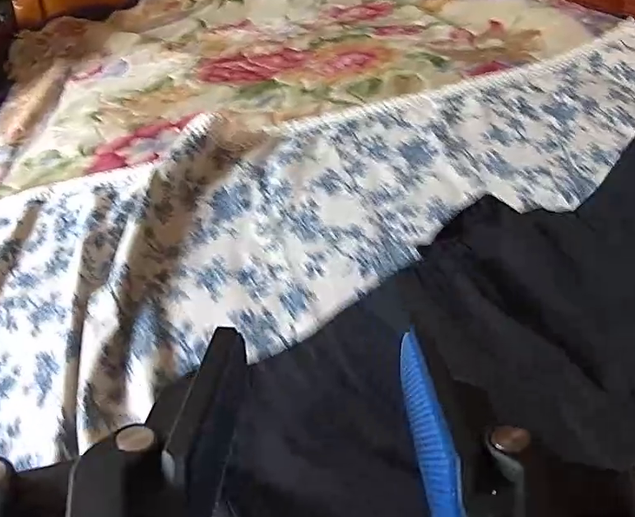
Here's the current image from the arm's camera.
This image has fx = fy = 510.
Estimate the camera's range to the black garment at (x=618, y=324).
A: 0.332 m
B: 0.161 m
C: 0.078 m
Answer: A
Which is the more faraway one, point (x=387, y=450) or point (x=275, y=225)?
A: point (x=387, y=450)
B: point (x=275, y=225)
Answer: B
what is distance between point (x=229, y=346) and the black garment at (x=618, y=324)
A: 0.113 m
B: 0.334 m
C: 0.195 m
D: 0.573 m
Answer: B
